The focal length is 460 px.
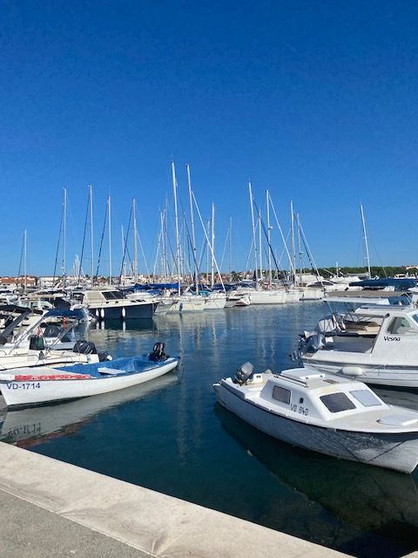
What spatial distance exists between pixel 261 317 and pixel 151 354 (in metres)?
31.3

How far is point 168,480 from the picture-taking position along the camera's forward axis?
36.4ft

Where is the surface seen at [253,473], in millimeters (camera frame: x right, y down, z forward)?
(1124, 4880, 11531)

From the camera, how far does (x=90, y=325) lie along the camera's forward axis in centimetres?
5197

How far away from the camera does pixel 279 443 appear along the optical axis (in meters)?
13.3

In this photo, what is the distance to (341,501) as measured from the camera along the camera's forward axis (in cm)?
993

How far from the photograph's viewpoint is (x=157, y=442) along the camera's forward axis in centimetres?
1399

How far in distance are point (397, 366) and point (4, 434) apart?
14.8 m

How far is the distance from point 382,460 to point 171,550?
24.4 feet

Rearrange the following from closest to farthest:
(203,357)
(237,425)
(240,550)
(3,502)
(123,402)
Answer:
1. (240,550)
2. (3,502)
3. (237,425)
4. (123,402)
5. (203,357)

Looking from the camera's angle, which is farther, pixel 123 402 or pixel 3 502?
pixel 123 402

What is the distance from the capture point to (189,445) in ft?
44.5

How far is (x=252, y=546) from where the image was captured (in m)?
5.40

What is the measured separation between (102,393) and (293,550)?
15250mm

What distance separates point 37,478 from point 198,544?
3.32m

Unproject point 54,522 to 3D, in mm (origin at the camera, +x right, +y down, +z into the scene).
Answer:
(-2001, 3150, 5953)

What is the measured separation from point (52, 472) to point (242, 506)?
4.21 metres

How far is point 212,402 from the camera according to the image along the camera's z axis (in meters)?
18.3

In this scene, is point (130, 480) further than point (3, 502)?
Yes

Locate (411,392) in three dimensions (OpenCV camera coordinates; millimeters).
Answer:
(8096, 4544, 18391)

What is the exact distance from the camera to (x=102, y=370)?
20.0 meters

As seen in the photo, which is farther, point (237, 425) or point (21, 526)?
point (237, 425)

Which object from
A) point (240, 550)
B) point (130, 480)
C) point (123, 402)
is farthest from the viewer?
point (123, 402)
